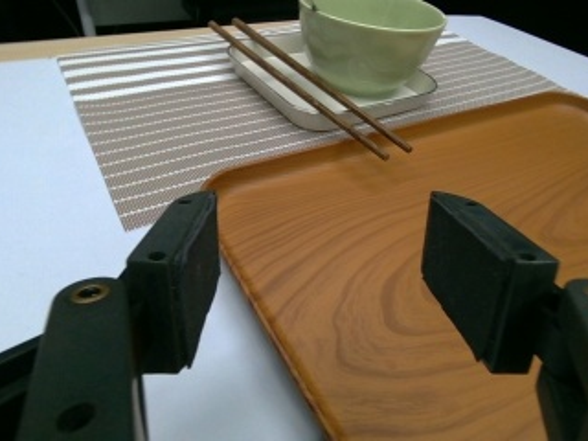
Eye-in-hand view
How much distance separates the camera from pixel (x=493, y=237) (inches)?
3.3
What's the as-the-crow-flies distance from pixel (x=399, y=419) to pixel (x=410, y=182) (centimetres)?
15.2
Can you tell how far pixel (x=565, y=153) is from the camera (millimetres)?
308
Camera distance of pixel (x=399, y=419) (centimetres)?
14.5
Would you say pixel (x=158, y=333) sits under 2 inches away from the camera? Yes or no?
No
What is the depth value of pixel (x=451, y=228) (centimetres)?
9.3
